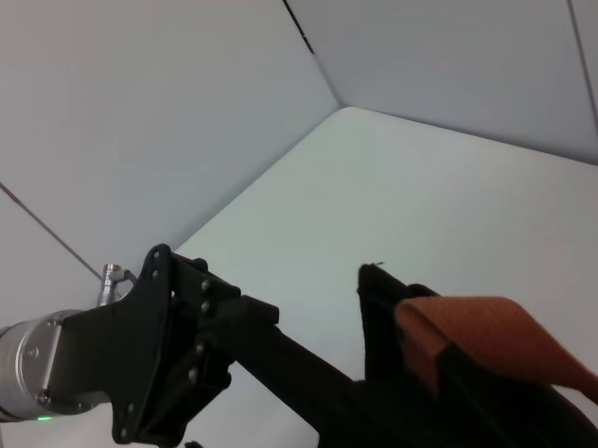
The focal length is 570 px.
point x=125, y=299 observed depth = 25.0 centimetres
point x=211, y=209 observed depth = 79.1 centimetres
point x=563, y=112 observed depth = 49.5 centimetres
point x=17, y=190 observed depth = 65.0 centimetres
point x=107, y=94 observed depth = 66.6 centimetres
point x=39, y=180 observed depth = 65.9 centimetres
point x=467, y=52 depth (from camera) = 53.1 centimetres
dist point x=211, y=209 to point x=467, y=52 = 40.4 centimetres
